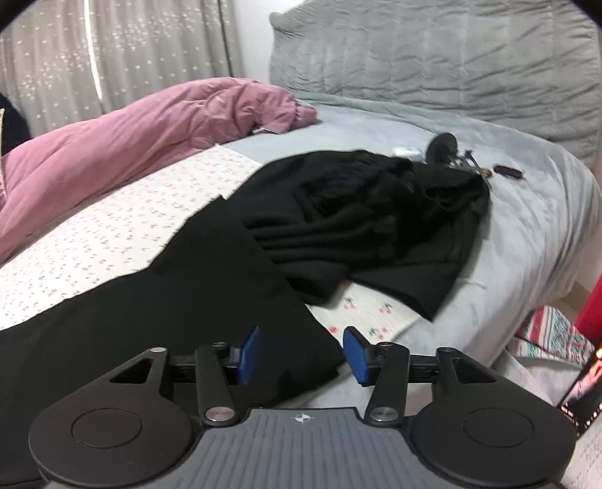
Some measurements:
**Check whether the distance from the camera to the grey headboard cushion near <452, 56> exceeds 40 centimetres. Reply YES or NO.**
YES

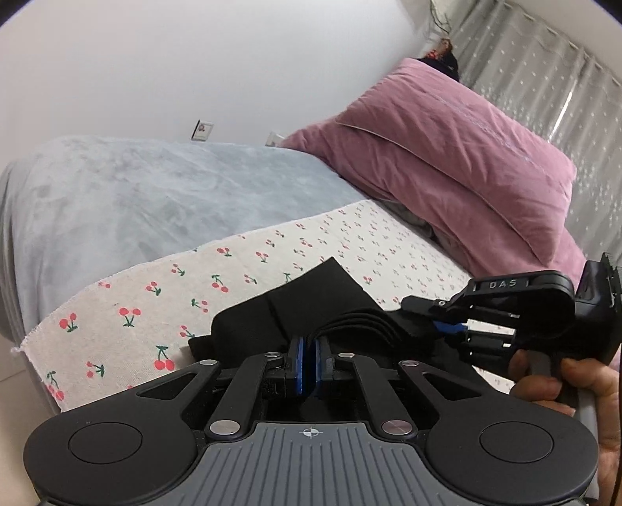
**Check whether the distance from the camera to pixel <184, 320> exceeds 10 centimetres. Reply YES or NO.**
YES

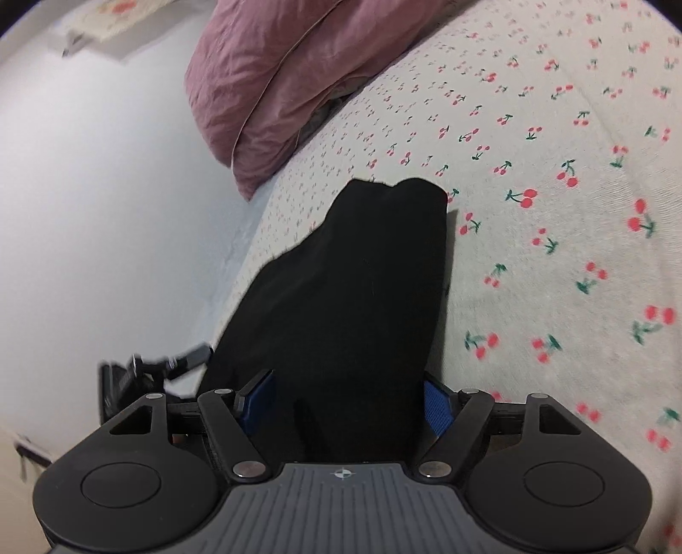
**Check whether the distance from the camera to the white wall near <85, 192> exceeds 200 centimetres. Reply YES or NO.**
NO

